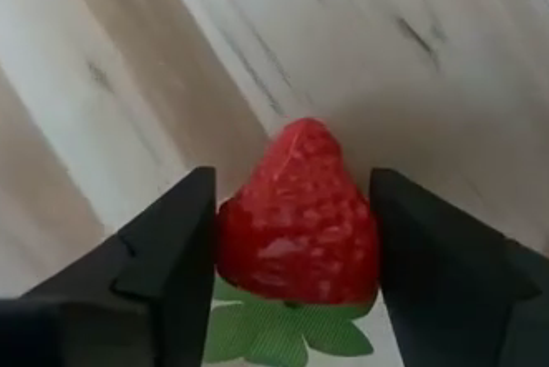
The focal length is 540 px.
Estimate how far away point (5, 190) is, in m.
0.11
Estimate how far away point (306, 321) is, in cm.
10.2
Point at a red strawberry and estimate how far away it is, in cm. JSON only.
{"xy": [301, 241], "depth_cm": 8.7}
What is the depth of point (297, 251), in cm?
8.7
